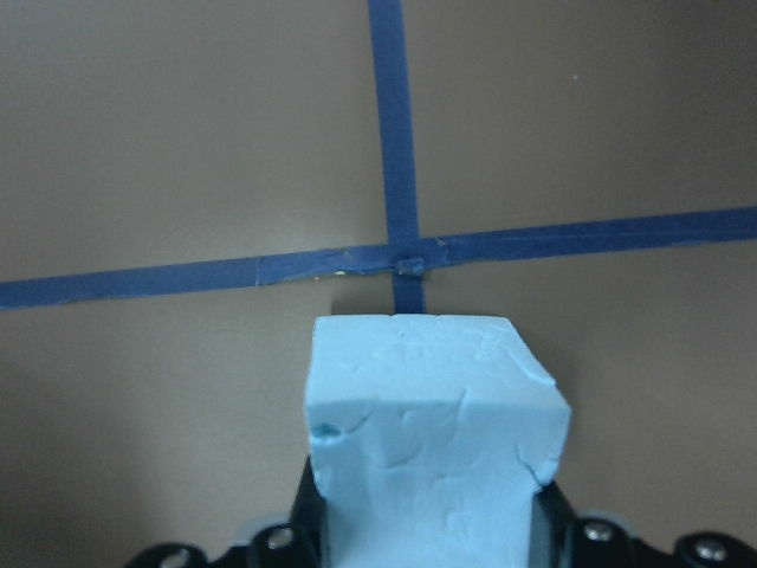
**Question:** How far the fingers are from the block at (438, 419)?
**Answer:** That's about 41 millimeters.

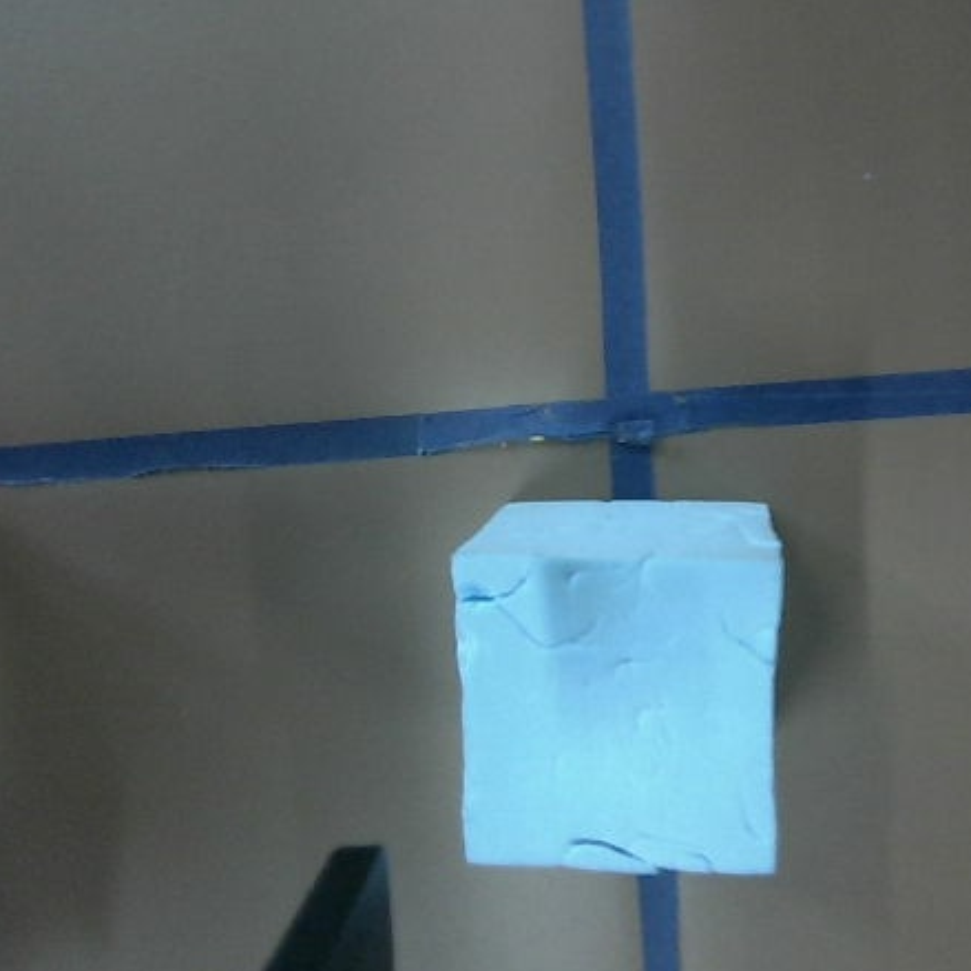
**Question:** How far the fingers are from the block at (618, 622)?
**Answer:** That's about 43 millimeters.

